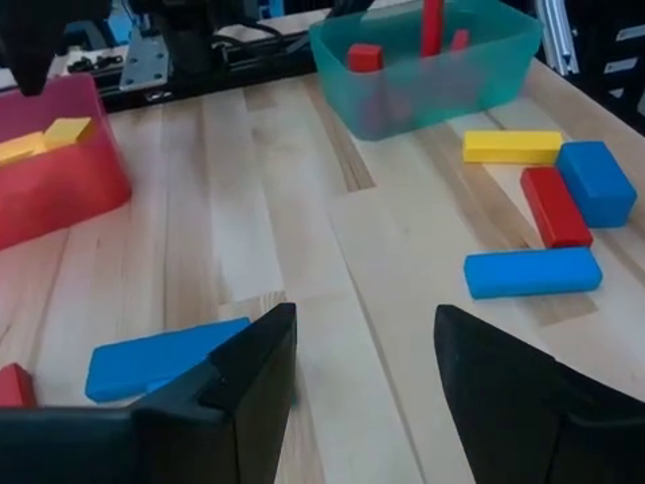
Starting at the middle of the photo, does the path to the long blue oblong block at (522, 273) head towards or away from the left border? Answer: away from
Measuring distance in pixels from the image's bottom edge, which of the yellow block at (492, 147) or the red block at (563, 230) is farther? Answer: the yellow block
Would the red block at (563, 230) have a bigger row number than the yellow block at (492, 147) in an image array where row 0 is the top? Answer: yes
